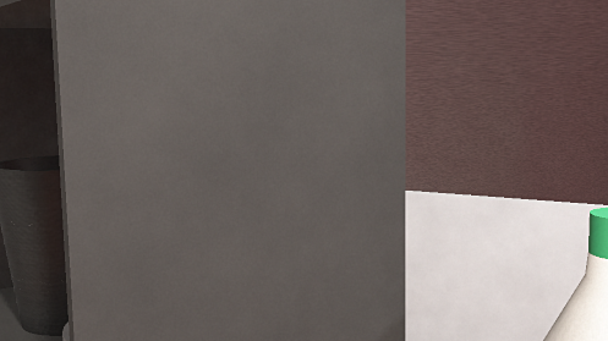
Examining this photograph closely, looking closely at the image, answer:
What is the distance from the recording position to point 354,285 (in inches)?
15.57

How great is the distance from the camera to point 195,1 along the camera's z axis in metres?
0.341

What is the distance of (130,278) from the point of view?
338 mm

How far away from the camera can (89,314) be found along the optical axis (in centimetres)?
33.1

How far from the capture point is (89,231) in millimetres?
328

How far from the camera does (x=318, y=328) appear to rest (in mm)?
388

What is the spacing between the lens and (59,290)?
0.511m

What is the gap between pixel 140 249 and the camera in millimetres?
339

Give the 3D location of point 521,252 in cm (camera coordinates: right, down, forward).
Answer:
(24.7, 9.3, 95.1)

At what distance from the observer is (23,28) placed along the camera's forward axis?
62.2cm
